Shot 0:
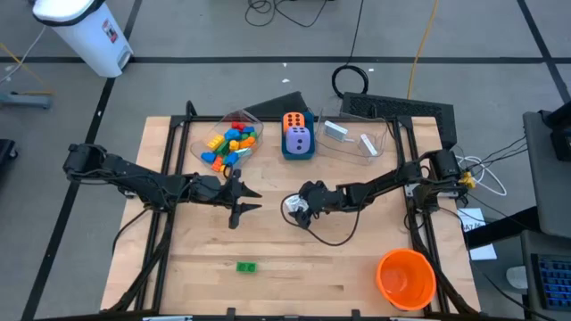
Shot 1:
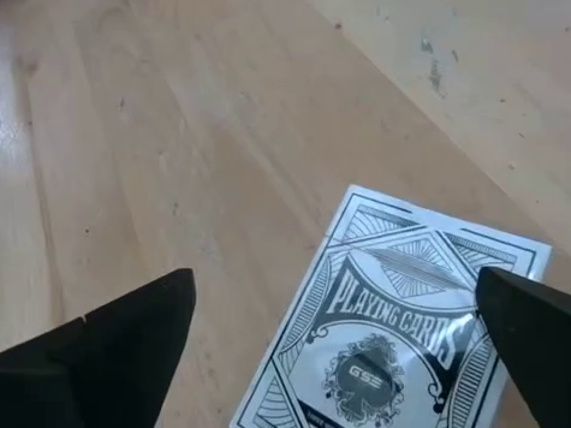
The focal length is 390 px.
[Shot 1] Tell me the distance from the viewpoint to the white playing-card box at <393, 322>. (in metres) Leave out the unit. 0.129
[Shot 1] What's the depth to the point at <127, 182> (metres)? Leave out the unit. 0.202
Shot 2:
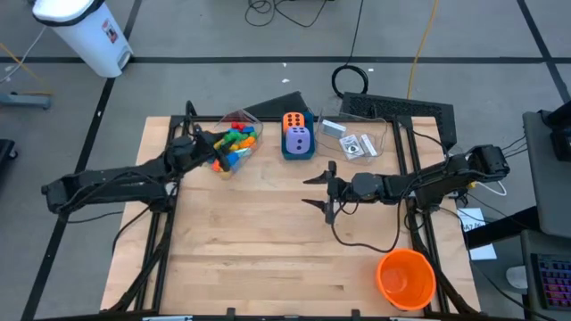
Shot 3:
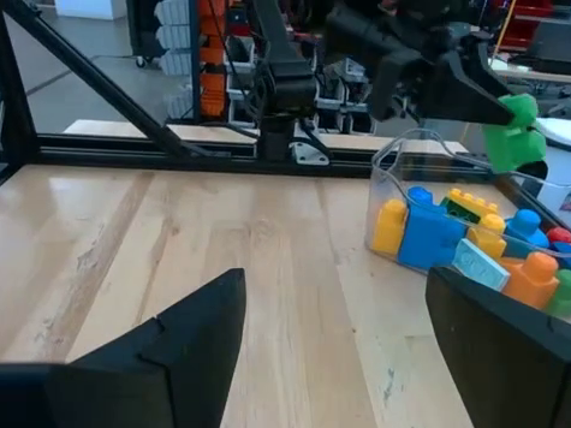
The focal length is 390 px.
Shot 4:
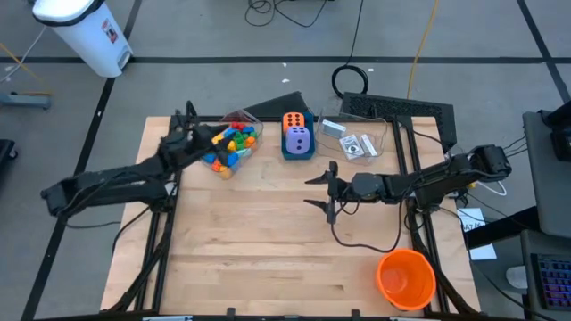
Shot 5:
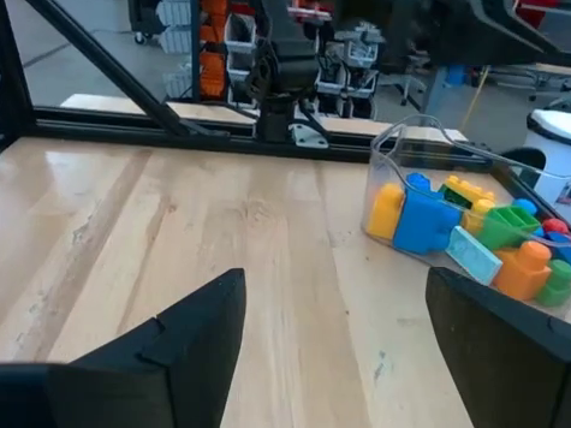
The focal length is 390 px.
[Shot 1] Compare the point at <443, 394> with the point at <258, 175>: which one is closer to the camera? point at <443, 394>
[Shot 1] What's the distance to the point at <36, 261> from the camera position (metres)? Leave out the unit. 0.200
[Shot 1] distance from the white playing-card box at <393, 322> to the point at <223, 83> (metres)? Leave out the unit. 0.151
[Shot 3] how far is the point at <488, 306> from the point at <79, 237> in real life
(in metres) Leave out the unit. 0.440
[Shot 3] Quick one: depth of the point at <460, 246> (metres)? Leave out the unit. 0.411
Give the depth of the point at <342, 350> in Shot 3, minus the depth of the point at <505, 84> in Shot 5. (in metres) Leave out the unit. -3.922
